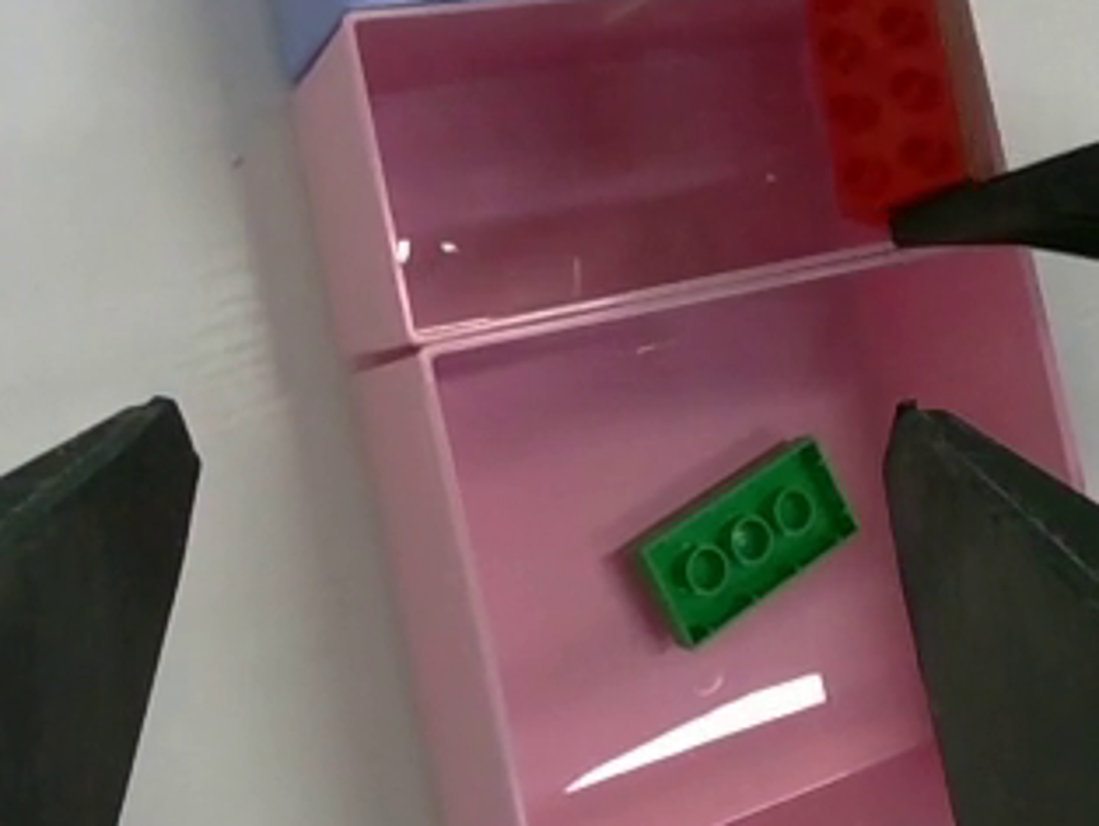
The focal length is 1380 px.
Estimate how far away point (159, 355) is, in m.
0.34
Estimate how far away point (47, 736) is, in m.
0.11
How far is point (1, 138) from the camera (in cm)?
33.5
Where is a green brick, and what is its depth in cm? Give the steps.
Position in the image: (778, 516)
Edges: (714, 494), (779, 589)
Size in the image = √((779 − 714)² + (589 − 494)²) = 115 px
Physical size ≈ 3.4 cm
Distance from the camera = focal length × physical size ÷ size in the image = 1380 × 3.4 ÷ 115 = 40.8 cm
